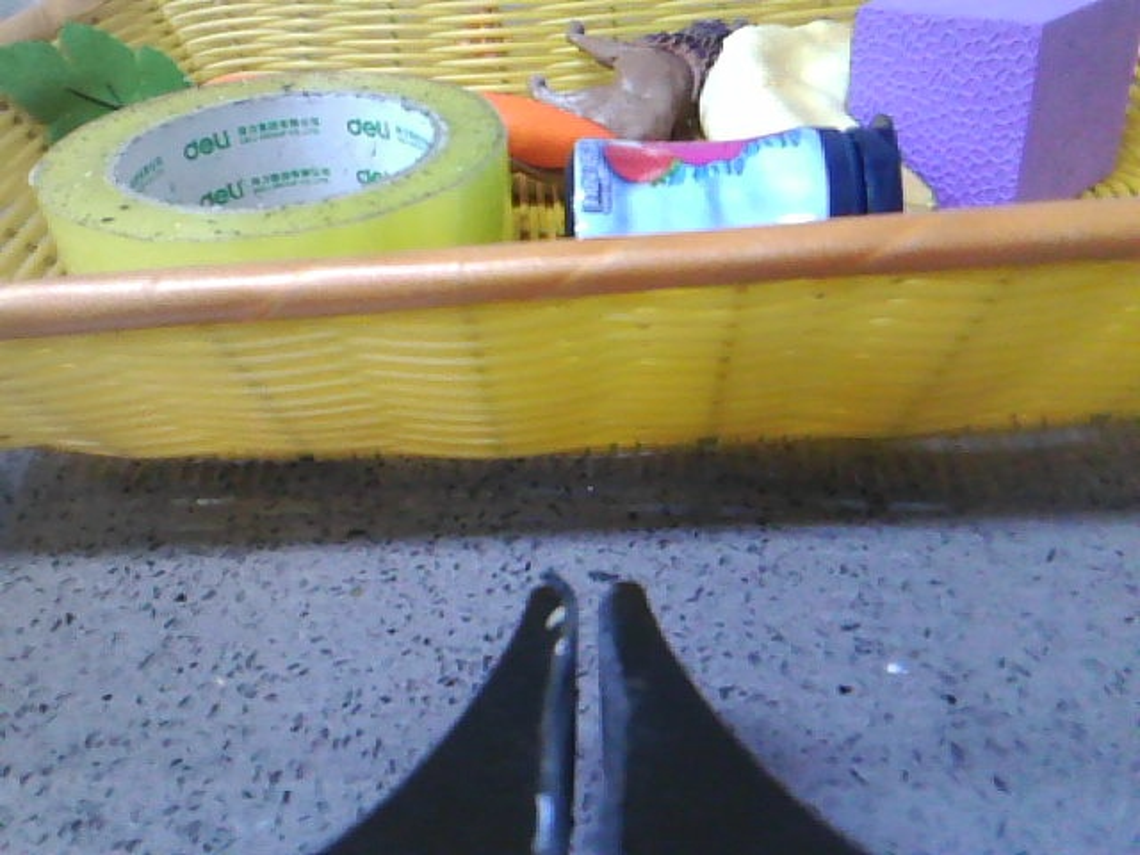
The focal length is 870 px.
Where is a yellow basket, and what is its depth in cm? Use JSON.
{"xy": [537, 366], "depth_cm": 16.0}
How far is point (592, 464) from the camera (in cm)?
20.8
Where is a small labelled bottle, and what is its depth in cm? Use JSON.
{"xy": [731, 179], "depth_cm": 21.4}
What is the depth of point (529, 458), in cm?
21.0
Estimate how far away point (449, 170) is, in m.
0.205
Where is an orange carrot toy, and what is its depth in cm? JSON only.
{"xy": [544, 125], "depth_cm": 29.6}
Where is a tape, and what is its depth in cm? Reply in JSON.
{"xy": [269, 170], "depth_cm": 26.0}
